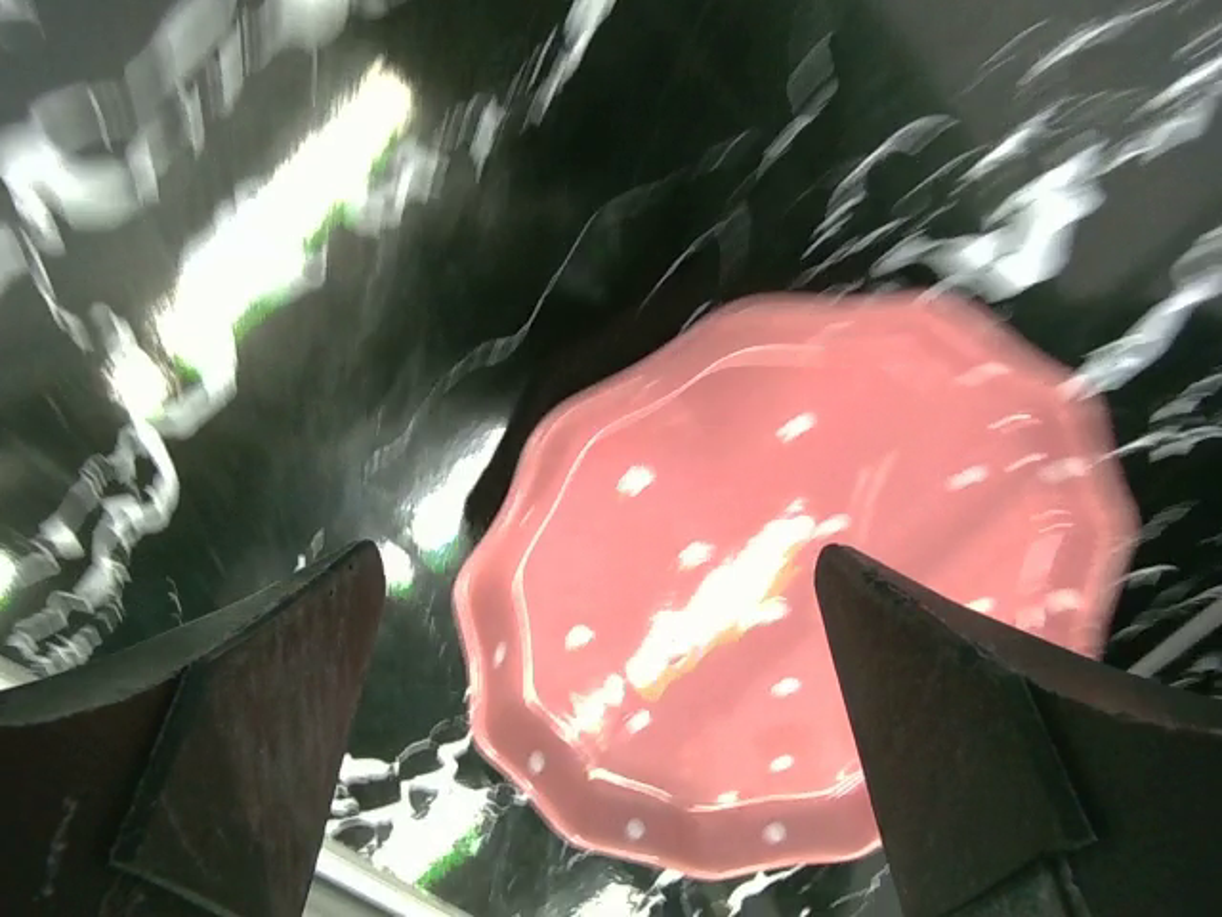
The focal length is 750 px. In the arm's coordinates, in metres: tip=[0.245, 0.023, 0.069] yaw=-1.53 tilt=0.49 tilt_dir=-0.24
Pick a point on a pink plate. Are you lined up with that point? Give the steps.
Pink plate: pixel (655, 692)
Going straight down, the gripper lands at: (578, 466)
Error right in the image ≈ 0.025 m
Error up in the image ≈ -0.079 m
Image right, in the arm's axes = (cos(yaw), sin(yaw)) = (cos(-1.53), sin(-1.53)) = (0.041, -0.999)
Image up, in the arm's axes = (-sin(yaw), cos(yaw)) = (0.999, 0.041)
Move = error right · image right + error up · image up = 0.025 · (0.041, -0.999) + (-0.079) · (0.999, 0.041) = (-0.078, -0.028) m
Target = tip + move = (0.245, 0.023) + (-0.078, -0.028) = (0.167, -0.005) m
Length of the move = √((-0.078)² + (-0.028)²) = 0.083 m
Lined up (within 0.02 m)? 0.083 ≥ 0.02, so no
